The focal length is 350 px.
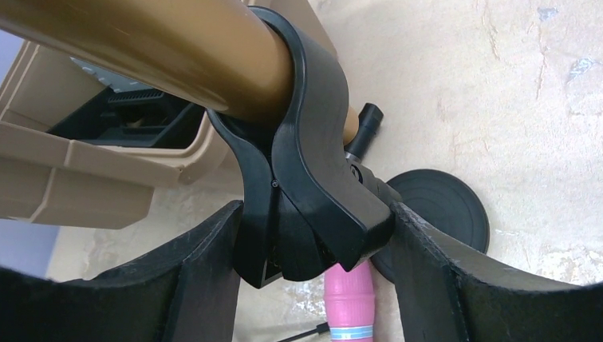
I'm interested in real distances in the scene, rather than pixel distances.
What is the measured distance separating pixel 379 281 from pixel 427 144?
0.464ft

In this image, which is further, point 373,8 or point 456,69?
point 373,8

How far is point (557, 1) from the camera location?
0.32 meters

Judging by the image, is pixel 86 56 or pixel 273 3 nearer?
pixel 86 56

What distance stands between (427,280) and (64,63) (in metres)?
0.61

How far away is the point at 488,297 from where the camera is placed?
0.197ft

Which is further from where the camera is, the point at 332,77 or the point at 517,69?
the point at 517,69

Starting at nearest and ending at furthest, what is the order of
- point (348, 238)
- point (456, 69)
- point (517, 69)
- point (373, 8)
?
point (348, 238), point (517, 69), point (456, 69), point (373, 8)

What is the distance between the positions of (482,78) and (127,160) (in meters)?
0.32

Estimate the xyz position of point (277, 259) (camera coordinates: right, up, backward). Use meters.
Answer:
(-0.008, -0.032, -0.126)

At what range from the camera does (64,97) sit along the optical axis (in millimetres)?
535

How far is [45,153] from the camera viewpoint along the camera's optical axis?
6.40 inches

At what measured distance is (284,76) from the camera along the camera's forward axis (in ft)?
0.37

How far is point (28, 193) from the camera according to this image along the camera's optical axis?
16.6cm

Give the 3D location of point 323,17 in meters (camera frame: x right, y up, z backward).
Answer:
(0.031, 0.214, -0.480)

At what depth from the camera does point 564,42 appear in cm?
30.4

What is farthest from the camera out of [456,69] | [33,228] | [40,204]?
[33,228]

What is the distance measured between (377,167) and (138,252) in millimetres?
365

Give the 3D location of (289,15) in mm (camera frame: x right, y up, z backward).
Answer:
(-11, 145, -323)

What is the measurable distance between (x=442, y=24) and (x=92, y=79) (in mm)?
518

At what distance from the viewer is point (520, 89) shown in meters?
0.31

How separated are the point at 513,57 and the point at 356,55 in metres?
0.17

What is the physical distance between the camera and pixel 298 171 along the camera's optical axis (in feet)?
0.37
